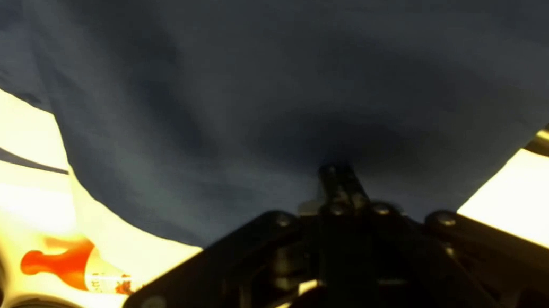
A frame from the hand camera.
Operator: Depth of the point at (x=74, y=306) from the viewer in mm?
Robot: approximately 303 millimetres
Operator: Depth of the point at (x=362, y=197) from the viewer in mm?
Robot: approximately 139 millimetres
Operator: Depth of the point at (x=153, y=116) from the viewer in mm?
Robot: approximately 168 millimetres
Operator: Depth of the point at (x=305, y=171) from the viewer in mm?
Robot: approximately 174 millimetres
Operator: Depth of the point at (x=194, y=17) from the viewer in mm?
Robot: approximately 143 millimetres
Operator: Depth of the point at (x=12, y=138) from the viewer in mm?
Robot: approximately 242 millimetres
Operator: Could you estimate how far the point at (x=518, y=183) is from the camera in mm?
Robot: approximately 202 millimetres
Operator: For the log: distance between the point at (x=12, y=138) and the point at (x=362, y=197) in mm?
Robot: approximately 223 millimetres
